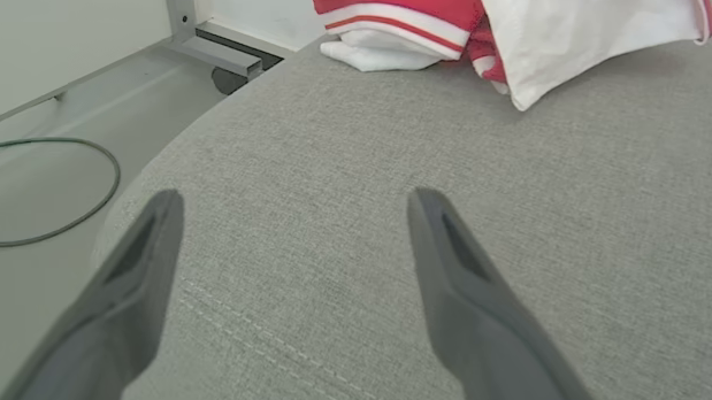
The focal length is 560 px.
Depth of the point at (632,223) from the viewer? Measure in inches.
10.2in

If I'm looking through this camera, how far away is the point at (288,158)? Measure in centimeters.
30.1cm

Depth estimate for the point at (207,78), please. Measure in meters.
1.057m

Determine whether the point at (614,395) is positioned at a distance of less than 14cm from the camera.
no

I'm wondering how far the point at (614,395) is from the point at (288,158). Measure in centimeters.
18.3cm

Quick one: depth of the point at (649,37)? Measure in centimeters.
32.4cm

